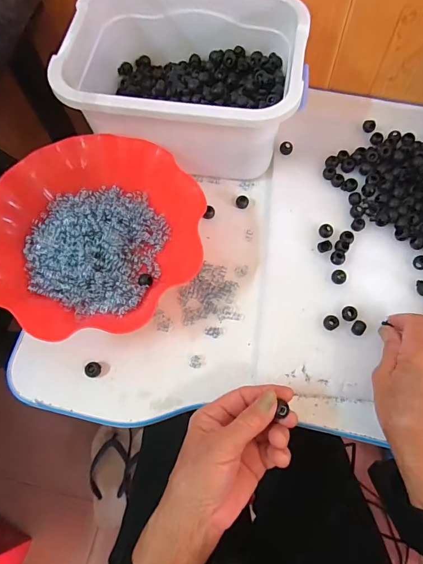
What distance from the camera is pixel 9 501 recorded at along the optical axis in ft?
3.111

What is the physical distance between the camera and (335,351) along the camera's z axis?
380 millimetres

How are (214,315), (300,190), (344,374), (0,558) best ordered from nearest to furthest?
1. (344,374)
2. (214,315)
3. (300,190)
4. (0,558)

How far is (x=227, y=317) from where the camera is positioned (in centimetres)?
40.9

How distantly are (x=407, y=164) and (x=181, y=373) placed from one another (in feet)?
1.161

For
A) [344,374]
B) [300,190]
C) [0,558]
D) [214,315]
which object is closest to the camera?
[344,374]

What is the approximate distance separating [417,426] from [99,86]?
1.689ft

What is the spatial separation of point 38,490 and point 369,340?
3.142 ft

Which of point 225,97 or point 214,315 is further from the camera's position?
point 225,97

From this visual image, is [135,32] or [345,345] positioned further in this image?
[135,32]

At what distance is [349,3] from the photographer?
1.429ft

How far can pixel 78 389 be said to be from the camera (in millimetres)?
387

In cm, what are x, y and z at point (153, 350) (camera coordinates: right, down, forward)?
(-6.1, 7.3, 40.2)

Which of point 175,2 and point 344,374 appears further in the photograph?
point 175,2

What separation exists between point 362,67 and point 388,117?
74 millimetres

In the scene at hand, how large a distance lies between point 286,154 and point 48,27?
35.3 centimetres

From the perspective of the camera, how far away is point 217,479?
0.285 meters

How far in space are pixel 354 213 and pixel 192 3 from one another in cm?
30.3

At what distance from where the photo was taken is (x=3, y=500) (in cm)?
94.8

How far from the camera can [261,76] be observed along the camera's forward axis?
45.1 cm

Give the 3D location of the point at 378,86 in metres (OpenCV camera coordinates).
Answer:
(0.226, -0.263, 0.513)

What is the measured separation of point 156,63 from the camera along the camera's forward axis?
517 millimetres

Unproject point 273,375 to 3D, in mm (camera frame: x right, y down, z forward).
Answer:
(63, 95, 381)
